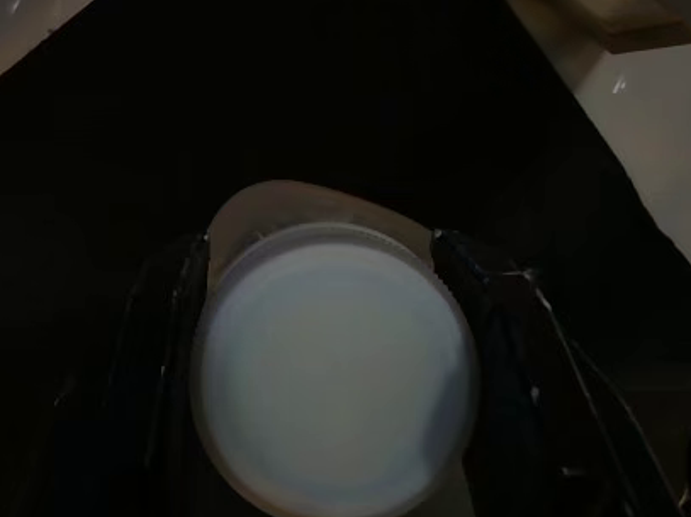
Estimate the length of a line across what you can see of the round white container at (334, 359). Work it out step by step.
Real size ≈ 3.5 cm
Edges: (194, 340), (477, 379)
Size in the image = √((477 − 194)² + (379 − 340)²) = 286 px
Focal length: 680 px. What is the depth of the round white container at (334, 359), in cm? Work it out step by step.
Distance from the camera = focal length × real size ÷ size in the image = 680 × 3.5 ÷ 286 = 8.3 cm
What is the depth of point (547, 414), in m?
0.070
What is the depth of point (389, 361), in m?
0.083
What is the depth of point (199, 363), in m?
0.084
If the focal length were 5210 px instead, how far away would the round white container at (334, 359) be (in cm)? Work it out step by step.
Distance from the camera = focal length × real size ÷ size in the image = 5210 × 3.5 ÷ 286 = 63.8 cm
